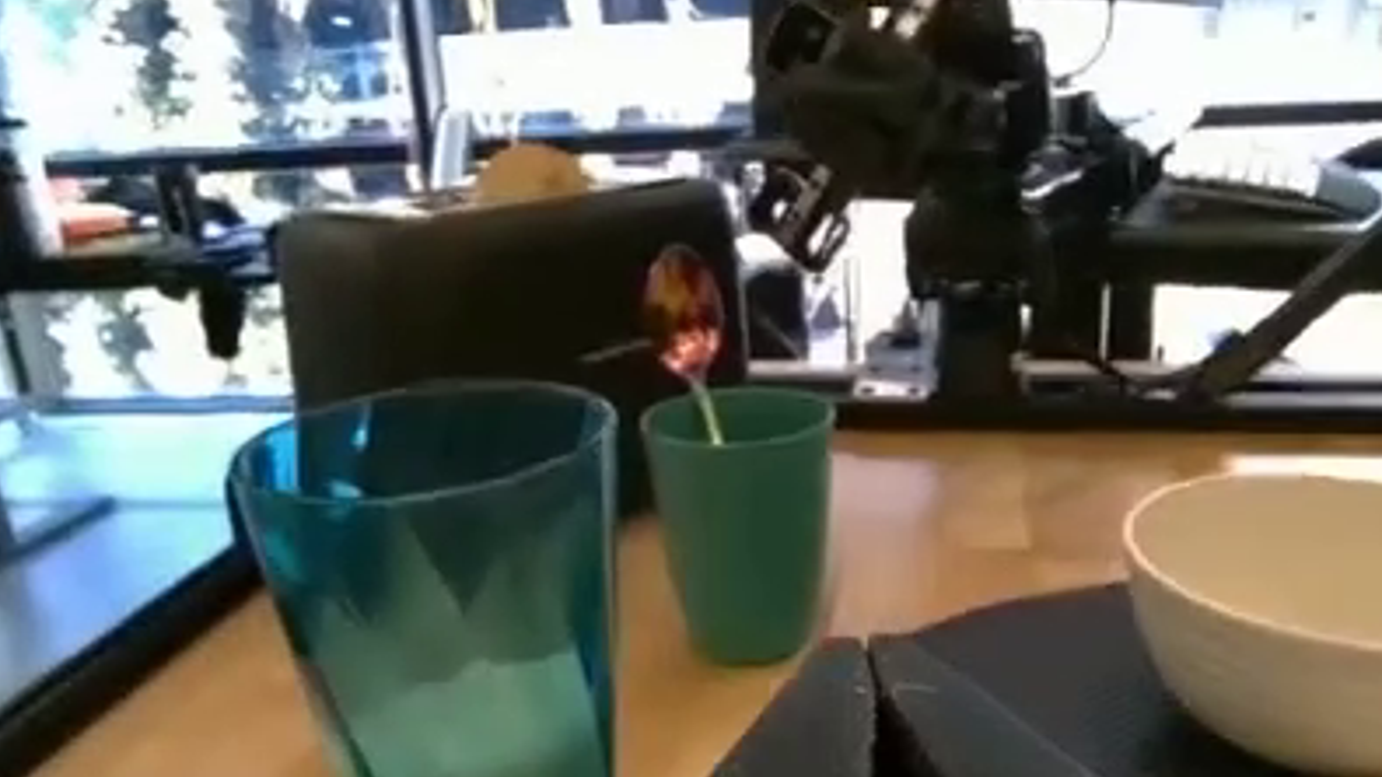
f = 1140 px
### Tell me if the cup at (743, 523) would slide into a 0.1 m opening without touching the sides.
yes

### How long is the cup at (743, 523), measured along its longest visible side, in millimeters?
~121 mm

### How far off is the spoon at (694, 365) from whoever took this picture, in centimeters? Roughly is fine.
~50 cm

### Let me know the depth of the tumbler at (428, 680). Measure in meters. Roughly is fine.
~0.25 m

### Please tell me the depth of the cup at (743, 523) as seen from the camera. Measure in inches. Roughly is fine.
~18 in

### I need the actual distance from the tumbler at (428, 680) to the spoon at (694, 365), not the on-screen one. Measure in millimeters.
~266 mm

